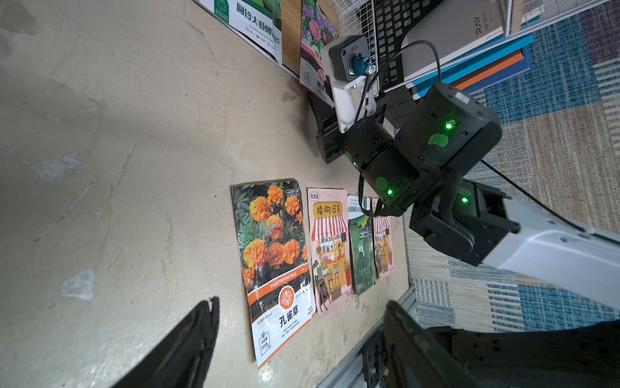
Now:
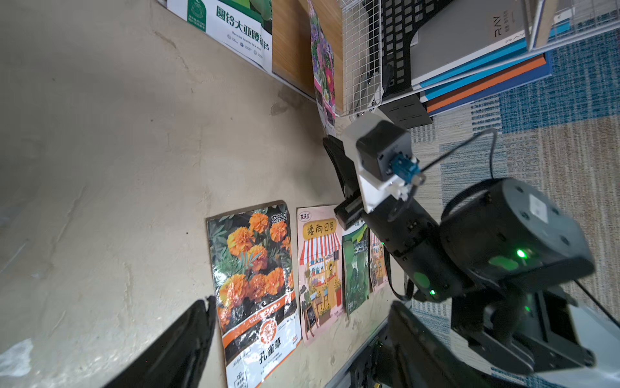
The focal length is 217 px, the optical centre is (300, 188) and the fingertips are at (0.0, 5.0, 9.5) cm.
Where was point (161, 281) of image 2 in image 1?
[195, 236]
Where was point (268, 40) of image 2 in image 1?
[278, 35]
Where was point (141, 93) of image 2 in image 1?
[178, 71]
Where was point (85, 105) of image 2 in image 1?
[135, 76]
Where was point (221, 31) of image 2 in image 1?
[241, 23]
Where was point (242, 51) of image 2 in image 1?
[258, 42]
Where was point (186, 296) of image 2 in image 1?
[216, 253]
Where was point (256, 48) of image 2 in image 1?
[269, 40]
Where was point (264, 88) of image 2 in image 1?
[275, 77]
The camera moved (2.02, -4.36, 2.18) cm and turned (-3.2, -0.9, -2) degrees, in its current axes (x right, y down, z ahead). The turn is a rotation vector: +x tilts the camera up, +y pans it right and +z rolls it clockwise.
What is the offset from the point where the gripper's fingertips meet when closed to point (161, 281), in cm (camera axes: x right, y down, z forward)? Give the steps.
In image 1: (195, 236)
Lens distortion: small
With the camera's turn undone = (195, 236) rotated by (3.2, 0.9, 2) degrees = (199, 220)
Disparity in y = 220 - 281 = -61 px
Pixels from centre = 220 - 188 = 32 px
Depth = (focal length * move down - pixels from centre * move ahead) / disparity = (217 * (-4.36) - 32 * 2.18) / (-61) = (-946.12 - 69.76) / (-61) = -1015.88 / (-61) = 16.7 cm
Right of the camera: about -10.7 cm
Down from the camera: about 6.7 cm
From the fingertips = (right, down, depth) - fingertips = (-10.7, 6.7, 16.7) - (0.0, 5.0, 9.5) = (-10.7, 1.7, 7.2) cm
Would the fingertips close on that exact spot? no
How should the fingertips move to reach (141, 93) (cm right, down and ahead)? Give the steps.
In image 1: (178, 71)
Lens distortion: small
With the camera's turn undone = (178, 71) rotated by (3.2, 0.9, 2) degrees = (183, 52)
Disparity in x = 183 - 141 = 42 px
Pixels from centre = 183 - 300 = -117 px
Depth = (focal length * move right - pixels from centre * move ahead) / disparity = (217 * 2.02 - (-117) * 2.18) / 42 = (438.34 - (-255.06)) / 42 = 693.4 / 42 = 16.5 cm
Right of the camera: about -12.0 cm
Down from the camera: about -6.7 cm
From the fingertips = (right, down, depth) - fingertips = (-12.0, -6.7, 16.5) - (0.0, 5.0, 9.5) = (-12.0, -11.7, 7.0) cm
Would the fingertips close on that exact spot? no
